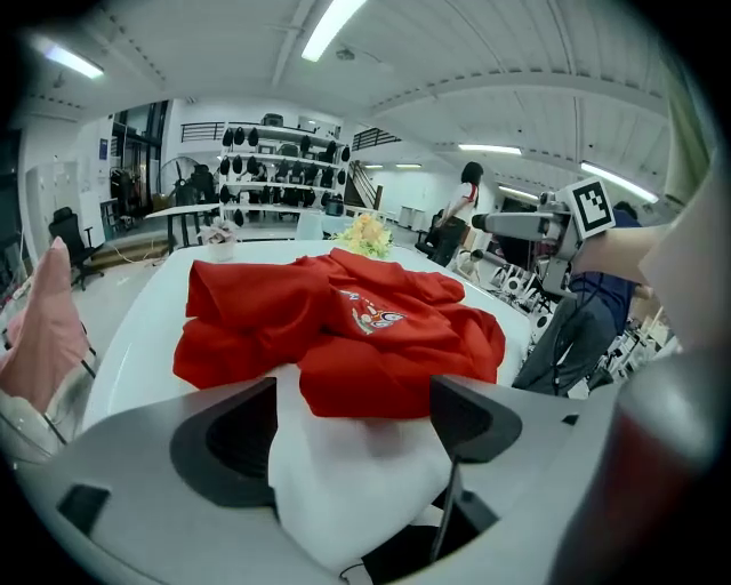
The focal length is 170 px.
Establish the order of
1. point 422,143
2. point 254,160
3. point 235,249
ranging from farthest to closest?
point 422,143
point 254,160
point 235,249

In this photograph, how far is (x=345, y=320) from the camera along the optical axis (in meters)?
0.171

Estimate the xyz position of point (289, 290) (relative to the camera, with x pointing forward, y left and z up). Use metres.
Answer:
(0.151, 0.067, 0.002)

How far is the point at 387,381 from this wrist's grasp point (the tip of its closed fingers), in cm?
2.2

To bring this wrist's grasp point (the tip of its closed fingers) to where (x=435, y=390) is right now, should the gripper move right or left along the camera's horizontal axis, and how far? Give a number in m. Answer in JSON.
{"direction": "right", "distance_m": 0.038}

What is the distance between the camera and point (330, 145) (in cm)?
226.4

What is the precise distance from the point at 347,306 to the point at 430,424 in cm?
14.2

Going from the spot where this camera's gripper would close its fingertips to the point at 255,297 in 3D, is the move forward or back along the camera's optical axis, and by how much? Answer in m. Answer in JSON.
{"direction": "forward", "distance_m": 0.030}

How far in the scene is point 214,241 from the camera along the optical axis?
0.279 m

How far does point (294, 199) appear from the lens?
8.421ft

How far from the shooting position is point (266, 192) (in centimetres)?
230.7

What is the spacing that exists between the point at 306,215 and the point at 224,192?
4.249ft

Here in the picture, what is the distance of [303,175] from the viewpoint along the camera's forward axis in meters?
2.397

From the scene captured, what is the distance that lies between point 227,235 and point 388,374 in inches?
15.43

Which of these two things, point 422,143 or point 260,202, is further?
point 422,143

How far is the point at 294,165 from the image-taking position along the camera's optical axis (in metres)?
2.225

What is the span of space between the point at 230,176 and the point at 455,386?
3060mm

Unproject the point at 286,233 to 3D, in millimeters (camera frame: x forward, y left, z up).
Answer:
(2579, 1233, 959)

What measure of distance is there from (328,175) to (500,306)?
10.145ft

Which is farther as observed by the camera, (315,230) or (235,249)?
(315,230)

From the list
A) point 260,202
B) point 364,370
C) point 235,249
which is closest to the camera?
point 364,370

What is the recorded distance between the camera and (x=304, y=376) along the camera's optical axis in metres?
0.116

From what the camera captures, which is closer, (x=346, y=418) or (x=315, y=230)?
(x=346, y=418)

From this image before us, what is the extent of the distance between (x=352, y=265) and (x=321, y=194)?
291.8 centimetres

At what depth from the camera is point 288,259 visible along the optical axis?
380mm

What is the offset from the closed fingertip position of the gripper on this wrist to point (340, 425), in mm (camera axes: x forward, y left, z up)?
(11, 26, -56)

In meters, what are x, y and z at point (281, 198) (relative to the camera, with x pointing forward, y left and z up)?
(2.492, 1.334, 1.567)
